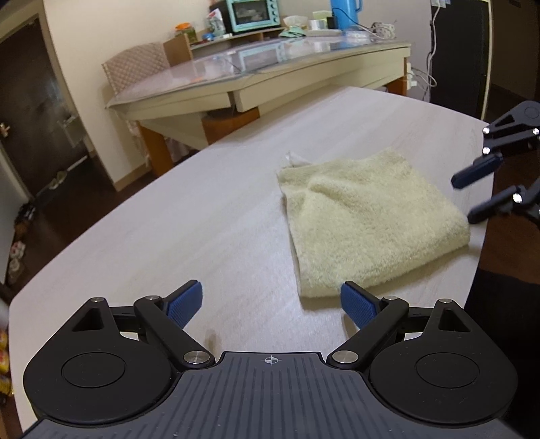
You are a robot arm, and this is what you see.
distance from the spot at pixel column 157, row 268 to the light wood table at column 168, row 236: 0.04 metres
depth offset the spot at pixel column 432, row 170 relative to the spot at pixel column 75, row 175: -1.92 metres
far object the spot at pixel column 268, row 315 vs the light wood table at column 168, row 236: the light wood table at column 168, row 236
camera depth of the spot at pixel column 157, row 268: 0.22 metres
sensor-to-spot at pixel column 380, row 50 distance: 0.60 metres
